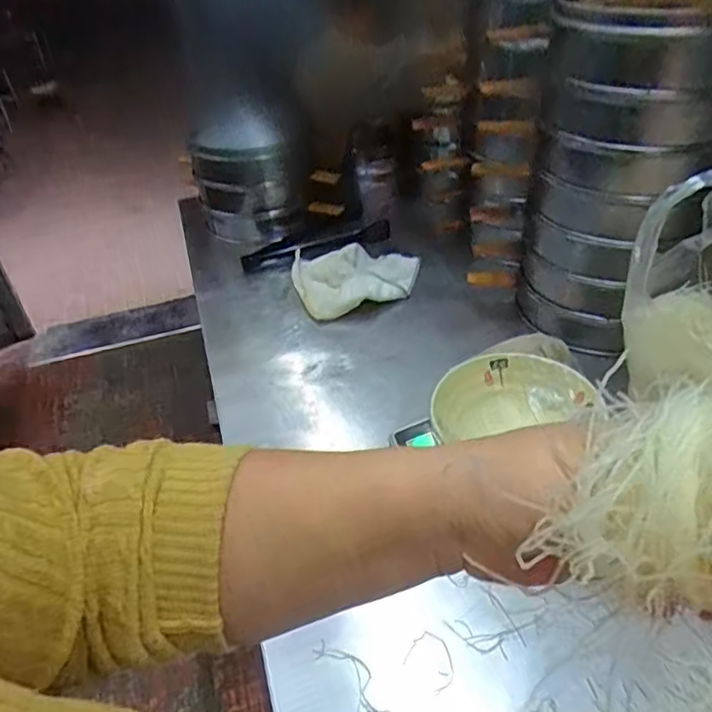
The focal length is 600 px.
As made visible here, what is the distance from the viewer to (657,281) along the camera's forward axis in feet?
2.062

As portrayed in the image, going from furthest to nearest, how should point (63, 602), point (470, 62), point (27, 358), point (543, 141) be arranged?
point (27, 358)
point (470, 62)
point (543, 141)
point (63, 602)

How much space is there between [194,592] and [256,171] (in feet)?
2.974

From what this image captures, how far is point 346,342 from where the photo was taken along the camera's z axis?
926mm

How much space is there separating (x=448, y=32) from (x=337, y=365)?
1.954 feet

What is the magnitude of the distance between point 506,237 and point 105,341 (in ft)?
6.015

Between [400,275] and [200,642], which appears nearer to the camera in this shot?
[200,642]

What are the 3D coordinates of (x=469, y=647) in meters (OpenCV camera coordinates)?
(0.104, 0.266, 0.544)

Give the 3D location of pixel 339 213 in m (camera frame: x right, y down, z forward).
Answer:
(-0.031, -0.270, 1.128)

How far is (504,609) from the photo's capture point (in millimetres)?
565

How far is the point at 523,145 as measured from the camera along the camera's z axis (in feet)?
2.726

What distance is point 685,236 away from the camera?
60.4 centimetres

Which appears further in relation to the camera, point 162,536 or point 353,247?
point 353,247

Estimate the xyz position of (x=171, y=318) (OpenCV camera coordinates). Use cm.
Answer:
(-72.8, -14.6, 235.2)

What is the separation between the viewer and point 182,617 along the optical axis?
0.887 ft

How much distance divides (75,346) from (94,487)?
216.6 cm

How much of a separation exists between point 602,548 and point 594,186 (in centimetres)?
61.5

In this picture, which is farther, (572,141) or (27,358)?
(27,358)

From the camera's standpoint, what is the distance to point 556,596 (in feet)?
1.889

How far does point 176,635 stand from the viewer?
27.3 cm

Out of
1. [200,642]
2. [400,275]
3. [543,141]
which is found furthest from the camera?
[400,275]

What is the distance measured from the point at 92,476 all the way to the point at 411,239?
0.940 meters

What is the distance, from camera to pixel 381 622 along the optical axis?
566 millimetres
